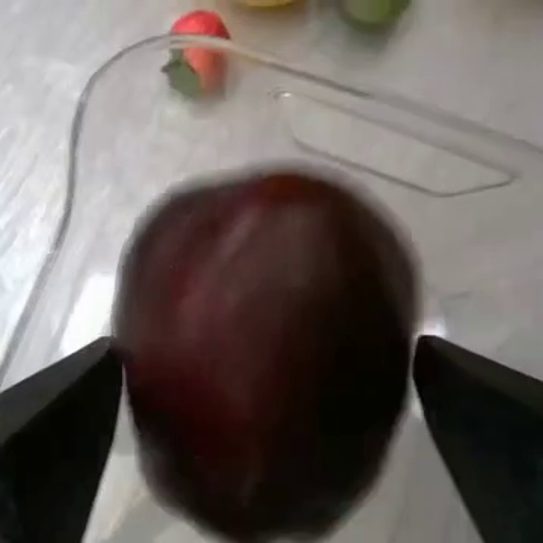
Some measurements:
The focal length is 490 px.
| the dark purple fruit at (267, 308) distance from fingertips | 1 inch. |
